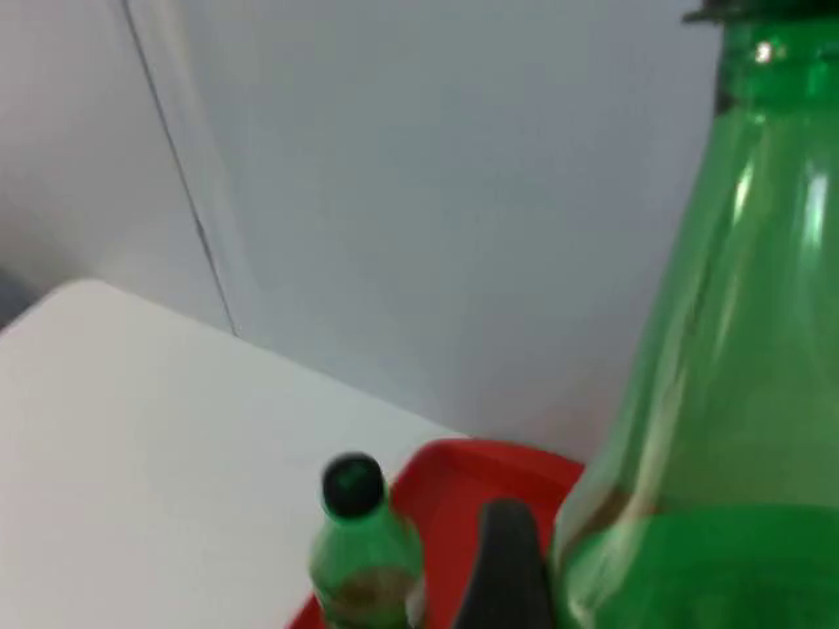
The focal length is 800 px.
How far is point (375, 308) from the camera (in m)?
0.615
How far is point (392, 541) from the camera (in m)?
0.402
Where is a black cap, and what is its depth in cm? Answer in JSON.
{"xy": [354, 481], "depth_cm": 36.8}
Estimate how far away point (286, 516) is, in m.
0.623
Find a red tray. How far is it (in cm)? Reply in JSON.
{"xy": [452, 477], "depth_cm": 63.9}
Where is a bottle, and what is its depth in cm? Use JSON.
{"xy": [365, 562], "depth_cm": 40.5}
